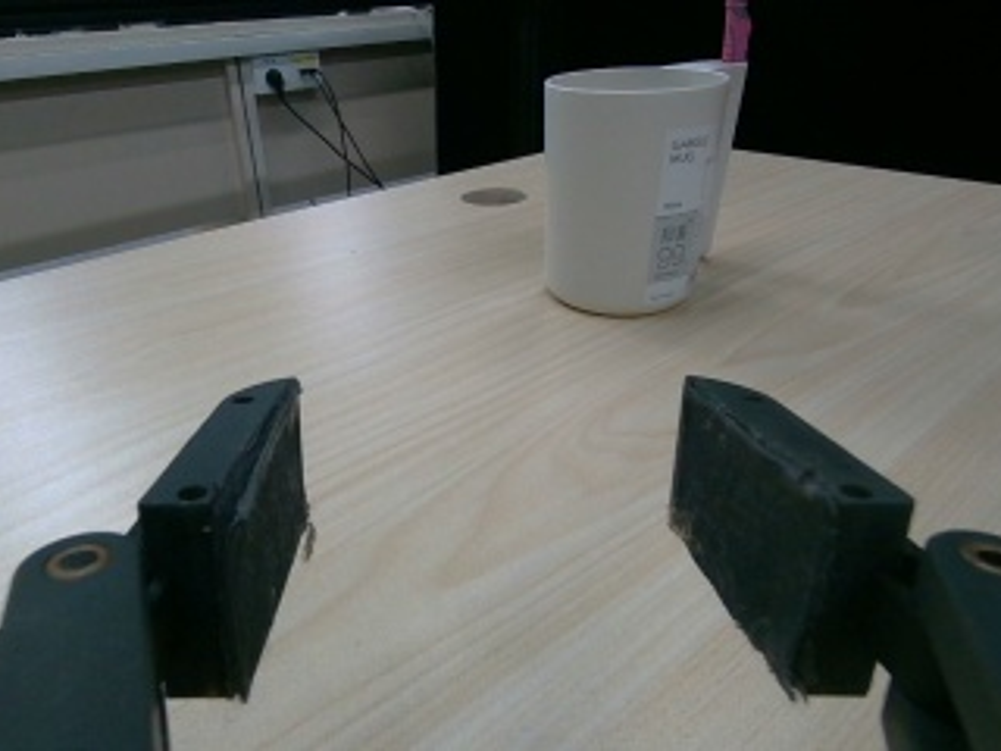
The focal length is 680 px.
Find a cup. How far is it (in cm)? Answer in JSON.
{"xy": [636, 117], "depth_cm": 26.0}
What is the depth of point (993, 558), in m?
0.062
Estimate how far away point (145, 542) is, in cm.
7.1
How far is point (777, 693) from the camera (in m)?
0.142
